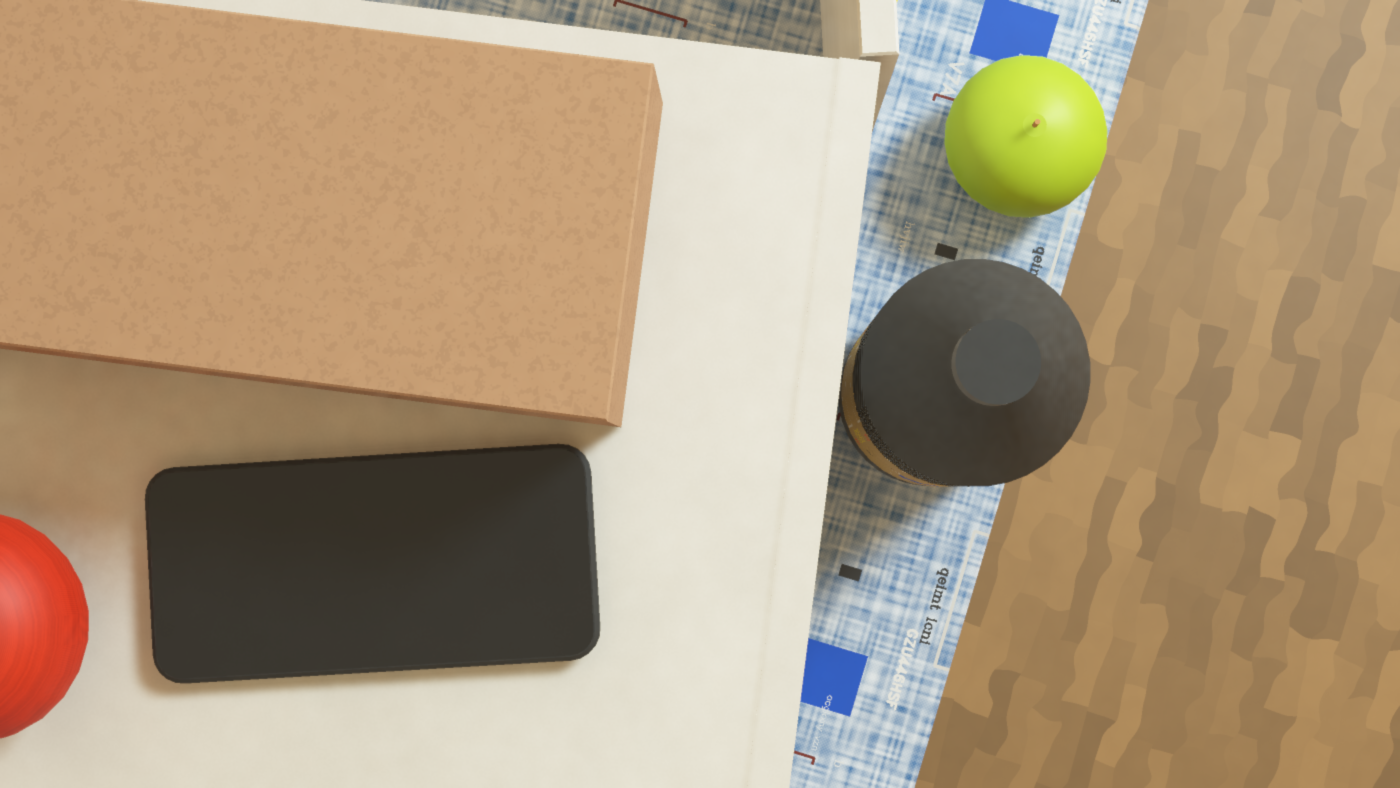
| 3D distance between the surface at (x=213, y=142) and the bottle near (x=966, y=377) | 26.9cm |
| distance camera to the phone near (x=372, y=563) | 79.3cm |
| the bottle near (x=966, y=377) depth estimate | 79.6cm |
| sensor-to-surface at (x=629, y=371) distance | 80.2cm |
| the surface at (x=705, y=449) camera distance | 80.0cm |
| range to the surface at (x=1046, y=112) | 104.1cm |
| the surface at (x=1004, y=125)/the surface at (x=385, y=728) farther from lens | the surface at (x=1004, y=125) |
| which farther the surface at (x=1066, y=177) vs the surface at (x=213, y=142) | the surface at (x=1066, y=177) |
